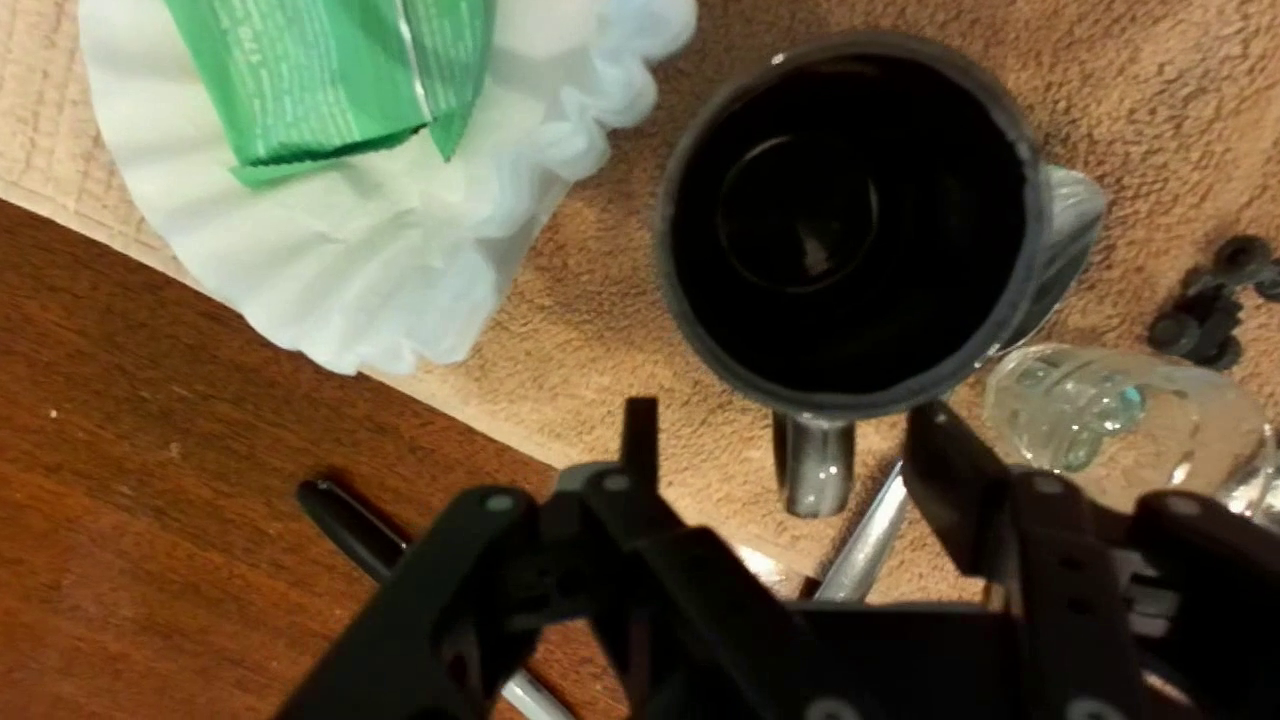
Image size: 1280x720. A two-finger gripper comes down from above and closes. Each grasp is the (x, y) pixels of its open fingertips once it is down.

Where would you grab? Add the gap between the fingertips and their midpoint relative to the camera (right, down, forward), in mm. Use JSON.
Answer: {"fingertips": [[329, 552], [383, 498]], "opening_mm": 30, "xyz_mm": [-101, 56, 255]}

